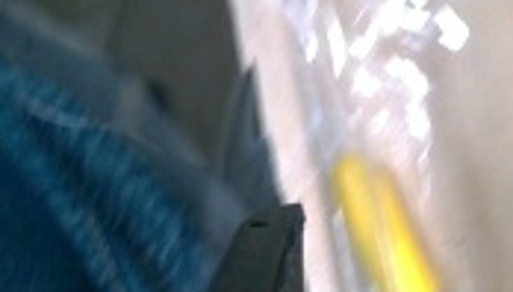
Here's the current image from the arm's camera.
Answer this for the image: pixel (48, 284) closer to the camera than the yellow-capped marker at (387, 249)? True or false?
false
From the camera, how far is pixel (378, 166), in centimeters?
18.8 cm
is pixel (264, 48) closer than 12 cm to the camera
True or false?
false
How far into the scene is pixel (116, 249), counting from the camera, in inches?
9.7 in
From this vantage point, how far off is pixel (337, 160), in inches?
7.5 in
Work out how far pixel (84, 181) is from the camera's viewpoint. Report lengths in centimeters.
26.5 cm
